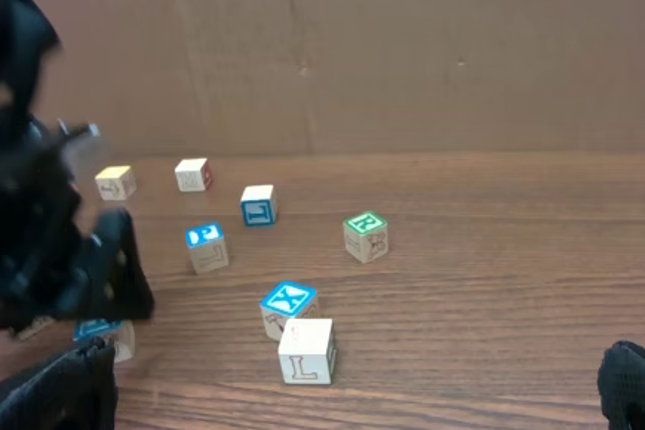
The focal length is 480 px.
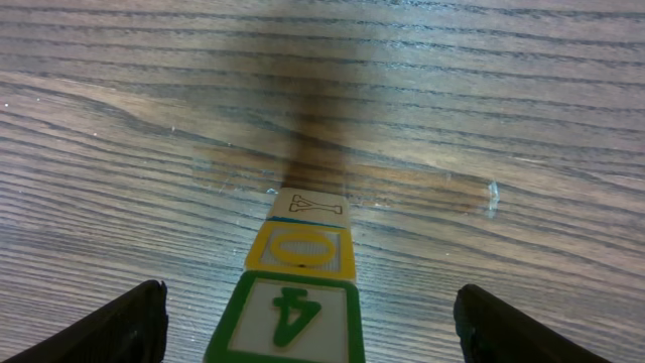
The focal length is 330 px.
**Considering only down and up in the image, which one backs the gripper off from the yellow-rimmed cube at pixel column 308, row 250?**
down

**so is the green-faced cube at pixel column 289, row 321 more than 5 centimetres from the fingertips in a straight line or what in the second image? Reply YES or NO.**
NO

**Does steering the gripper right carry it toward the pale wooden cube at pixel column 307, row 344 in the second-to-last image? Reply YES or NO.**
NO

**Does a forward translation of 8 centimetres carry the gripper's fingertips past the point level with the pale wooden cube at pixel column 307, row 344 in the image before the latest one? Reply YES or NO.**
NO

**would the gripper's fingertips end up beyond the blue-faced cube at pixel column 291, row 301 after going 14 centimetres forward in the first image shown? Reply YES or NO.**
NO

